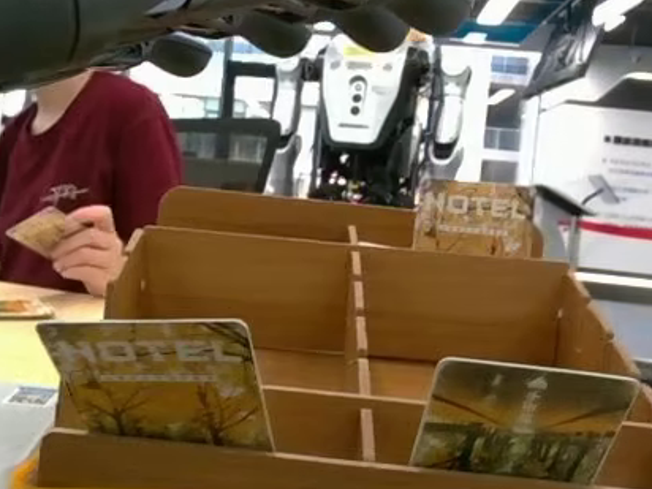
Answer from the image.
depth at point <375, 263> = 29.6 centimeters
depth at point <178, 252> = 29.5 centimeters
depth at point <549, 318> = 30.6 centimeters
depth at point <310, 222> = 31.9 centimeters
distance from point <310, 222> to point <375, 263> = 4.1 centimeters
distance point <549, 318> to point <178, 252> = 16.4 centimeters
